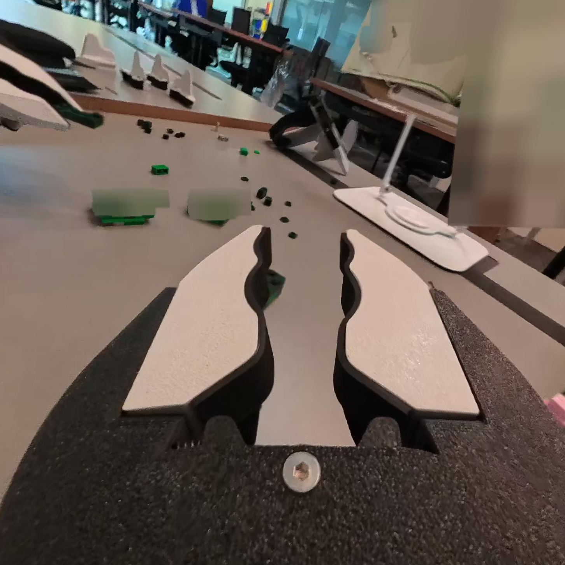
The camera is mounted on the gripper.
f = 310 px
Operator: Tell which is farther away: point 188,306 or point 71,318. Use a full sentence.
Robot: Of point 188,306 and point 71,318, the more remote from the camera is point 71,318.
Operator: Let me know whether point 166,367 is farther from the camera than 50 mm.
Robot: Yes
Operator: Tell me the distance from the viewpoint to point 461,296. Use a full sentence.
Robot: Point 461,296 lies at roughly 343 mm from the camera.
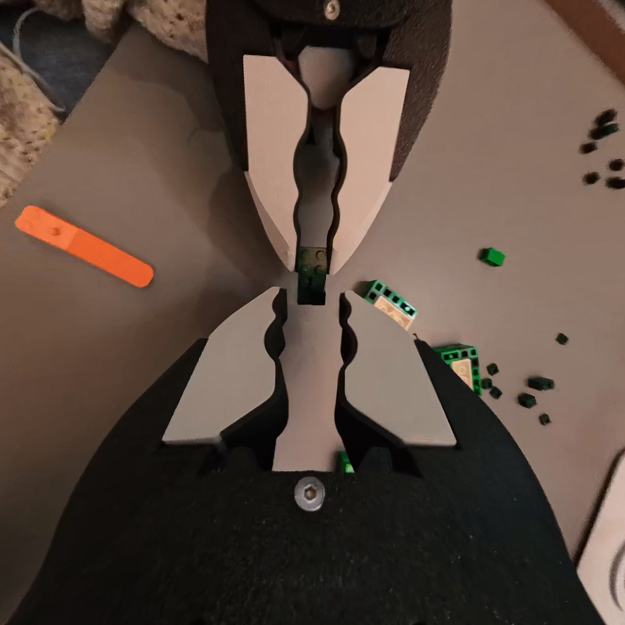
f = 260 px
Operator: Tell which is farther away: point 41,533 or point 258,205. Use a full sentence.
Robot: Of point 41,533 and point 258,205, the more remote from the camera is point 41,533.
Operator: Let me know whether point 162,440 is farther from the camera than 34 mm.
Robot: Yes
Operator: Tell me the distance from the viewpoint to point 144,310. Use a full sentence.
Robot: Point 144,310 lies at roughly 172 mm from the camera.
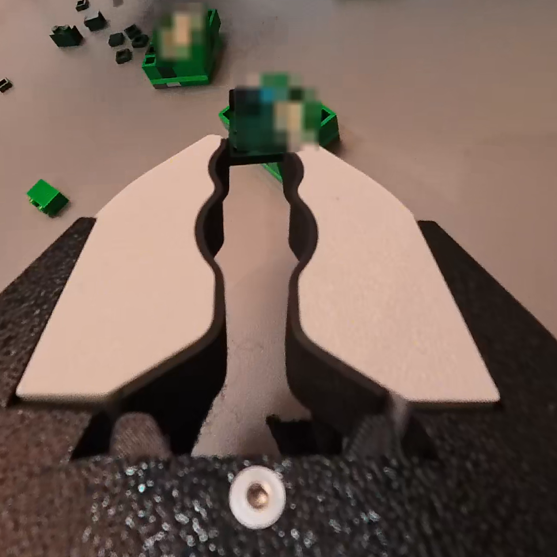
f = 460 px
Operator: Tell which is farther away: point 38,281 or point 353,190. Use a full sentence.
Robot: Of point 38,281 and point 353,190, the more remote from the camera is point 353,190.
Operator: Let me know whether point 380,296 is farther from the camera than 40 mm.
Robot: Yes
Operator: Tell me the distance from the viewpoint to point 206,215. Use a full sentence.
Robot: Point 206,215 lies at roughly 95 mm from the camera.
